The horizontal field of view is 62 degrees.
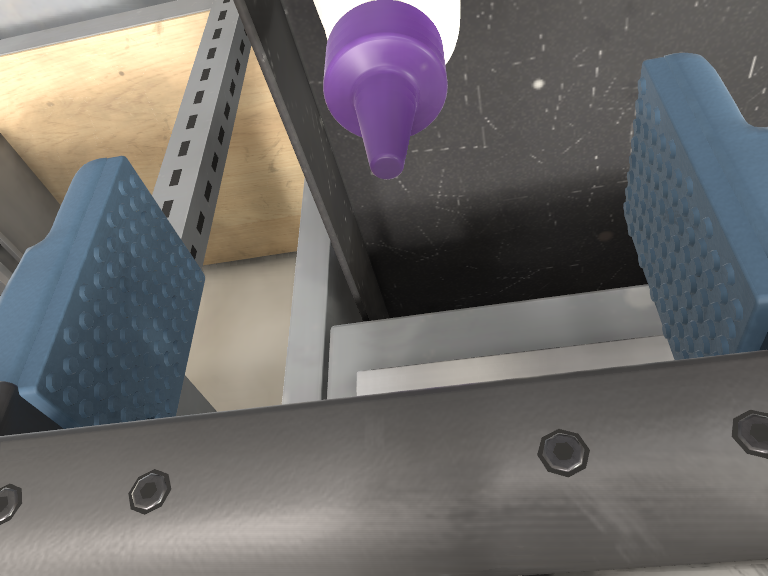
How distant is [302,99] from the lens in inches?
11.78

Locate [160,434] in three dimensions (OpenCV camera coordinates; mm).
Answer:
(-25, 17, 72)

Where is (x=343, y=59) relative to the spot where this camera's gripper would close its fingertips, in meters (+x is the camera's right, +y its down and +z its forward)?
(-0.010, -0.030, 0.013)

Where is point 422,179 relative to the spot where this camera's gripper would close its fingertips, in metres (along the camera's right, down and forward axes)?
(0.021, -0.041, 0.237)

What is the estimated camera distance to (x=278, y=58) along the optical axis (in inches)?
10.54

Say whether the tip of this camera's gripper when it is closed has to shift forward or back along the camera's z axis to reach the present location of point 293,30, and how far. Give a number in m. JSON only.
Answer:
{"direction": "forward", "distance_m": 0.165}

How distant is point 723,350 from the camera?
0.087m

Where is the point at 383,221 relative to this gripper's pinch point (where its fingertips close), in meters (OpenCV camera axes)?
(-0.001, -0.020, 0.263)

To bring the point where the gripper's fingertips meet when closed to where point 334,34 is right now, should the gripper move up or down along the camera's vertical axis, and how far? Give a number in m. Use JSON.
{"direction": "up", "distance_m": 0.039}

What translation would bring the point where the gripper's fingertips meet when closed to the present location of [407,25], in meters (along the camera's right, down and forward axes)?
(0.004, -0.038, 0.013)

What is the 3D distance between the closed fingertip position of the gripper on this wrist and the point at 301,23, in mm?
195

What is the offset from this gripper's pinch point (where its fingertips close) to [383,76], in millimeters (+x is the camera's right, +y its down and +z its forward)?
(-1, -26, 12)

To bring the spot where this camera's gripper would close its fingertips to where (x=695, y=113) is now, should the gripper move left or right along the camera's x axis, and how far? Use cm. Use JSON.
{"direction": "right", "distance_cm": 4.6}

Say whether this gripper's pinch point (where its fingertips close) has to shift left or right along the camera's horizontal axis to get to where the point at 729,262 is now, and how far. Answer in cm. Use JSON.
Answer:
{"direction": "right", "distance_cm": 4.4}

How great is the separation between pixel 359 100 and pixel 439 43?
0.025 meters

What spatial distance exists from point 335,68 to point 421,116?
0.077 feet

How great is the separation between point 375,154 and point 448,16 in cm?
7.0

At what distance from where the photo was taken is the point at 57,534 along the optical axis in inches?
2.65

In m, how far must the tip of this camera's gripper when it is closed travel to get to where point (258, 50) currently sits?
0.146

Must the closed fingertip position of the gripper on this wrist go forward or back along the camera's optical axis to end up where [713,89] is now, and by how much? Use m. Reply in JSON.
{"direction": "back", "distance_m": 0.031}
